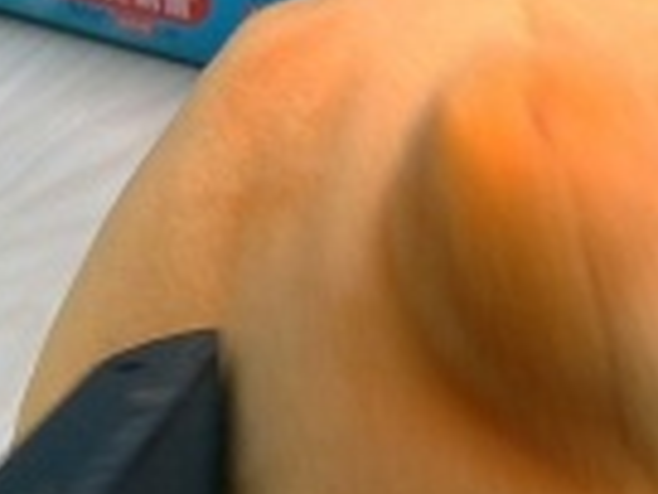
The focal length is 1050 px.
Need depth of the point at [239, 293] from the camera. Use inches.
3.6in
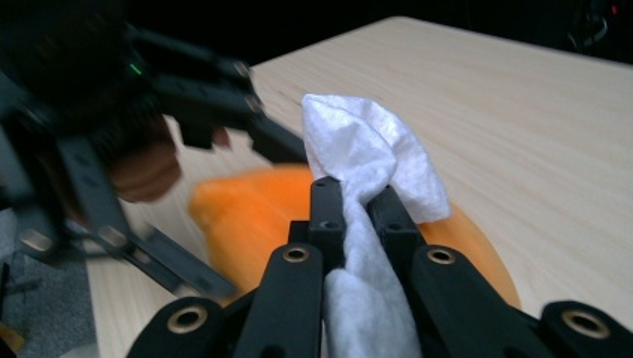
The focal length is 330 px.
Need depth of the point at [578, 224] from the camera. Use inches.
9.1in
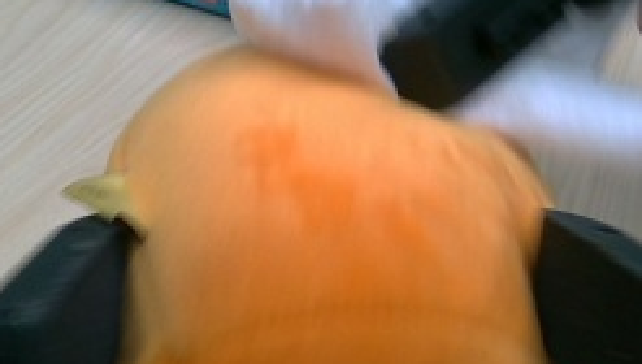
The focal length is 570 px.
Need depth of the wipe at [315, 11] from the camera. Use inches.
4.6in
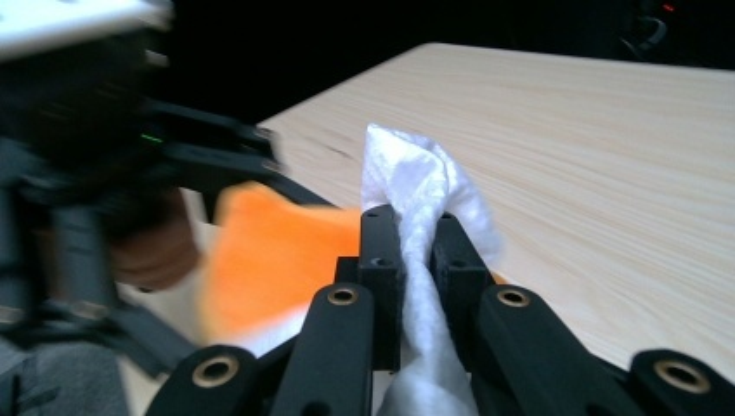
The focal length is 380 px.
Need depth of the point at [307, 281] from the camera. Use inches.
4.5in
